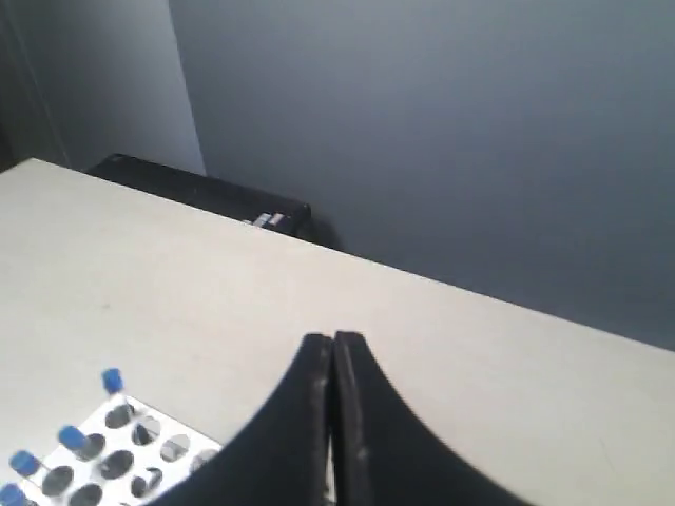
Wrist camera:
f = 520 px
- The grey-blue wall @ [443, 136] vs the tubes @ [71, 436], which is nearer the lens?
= tubes
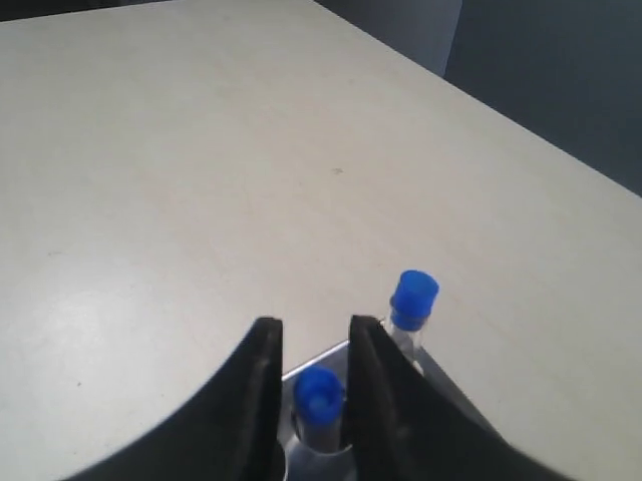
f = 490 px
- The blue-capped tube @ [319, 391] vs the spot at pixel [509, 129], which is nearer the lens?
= blue-capped tube @ [319, 391]
